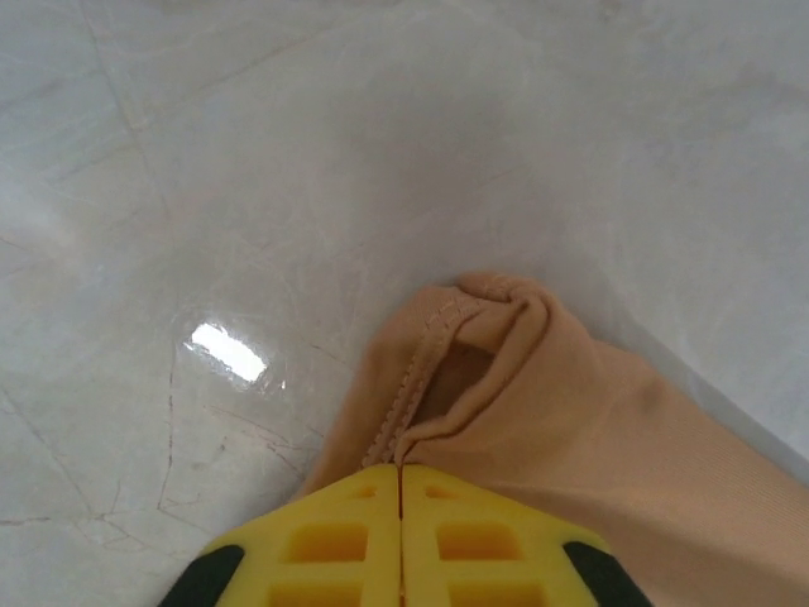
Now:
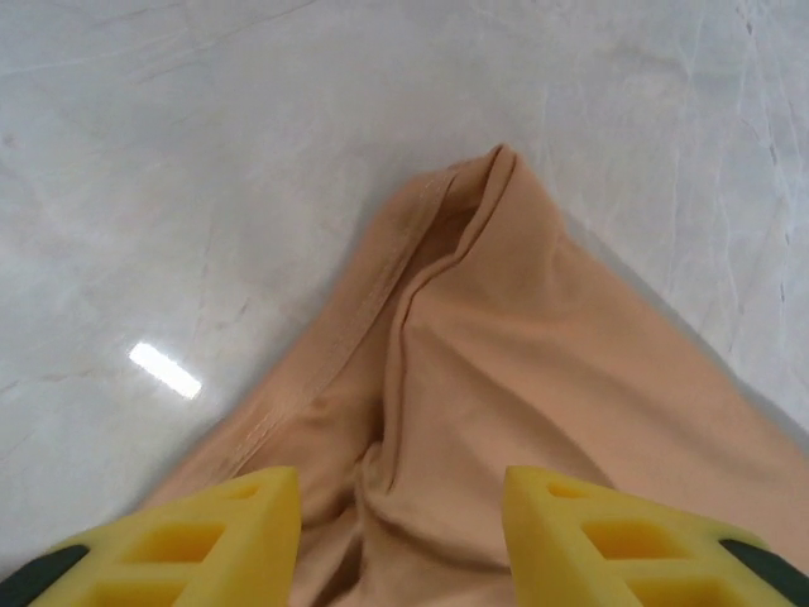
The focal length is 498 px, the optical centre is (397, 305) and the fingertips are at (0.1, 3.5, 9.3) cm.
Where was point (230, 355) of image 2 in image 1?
[212, 498]
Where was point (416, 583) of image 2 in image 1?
out of view
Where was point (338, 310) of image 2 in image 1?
[340, 454]
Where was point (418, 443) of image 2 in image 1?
out of view
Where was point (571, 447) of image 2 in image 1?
out of view
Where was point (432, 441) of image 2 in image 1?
out of view
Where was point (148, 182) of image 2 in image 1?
[89, 301]
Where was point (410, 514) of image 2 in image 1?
out of view
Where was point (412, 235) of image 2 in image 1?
[418, 376]
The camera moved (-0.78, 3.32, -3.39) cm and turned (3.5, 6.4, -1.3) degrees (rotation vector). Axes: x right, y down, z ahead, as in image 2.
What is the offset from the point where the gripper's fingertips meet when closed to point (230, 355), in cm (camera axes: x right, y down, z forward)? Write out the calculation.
Match in image 1: (212, 498)
Lens distortion: small
Without the rotation = (212, 498) rotated by (-3.5, -6.4, 1.3) degrees = (134, 540)
Parallax in y = 540 − 355 = 185 px
Pixels from centre = 540 − 305 = 235 px
Depth = (focal length × move down − pixels from centre × move ahead) / parallax = (498 × 3.32 − 235 × (-3.39)) / 185 = (1653.36 − (-796.65)) / 185 = 2450.01 / 185 = 13.2 cm
Right of the camera = (x − centre x) × depth / focal length = (230 − 397) × 13.2 / 498 = -4.4 cm
Down from the camera = (y − centre y) × depth / focal length = (355 − 305) × 13.2 / 498 = 1.3 cm
Offset = (right, down, depth) − fingertips = (-4.4, 1.3, 13.2) − (0.1, 3.5, 9.3) = (-4.5, -2.2, 3.9) cm
Would the fingertips close on that exact spot? no
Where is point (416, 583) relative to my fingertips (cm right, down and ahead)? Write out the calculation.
Match in image 1: out of view, so can't triangulate
Depth by eye ≈ 13.4 cm
Right of the camera = (x − centre x) × depth / focal length = (416 − 397) × 13.4 / 498 = 0.5 cm
Down from the camera = (y − centre y) × depth / focal length = (583 − 305) × 13.4 / 498 = 7.5 cm
Offset = (right, down, depth) − fingertips = (0.5, 7.5, 13.4) − (0.1, 3.5, 9.3) = (0.4, 4.0, 4.1) cm
Would the fingertips close on that exact spot? no
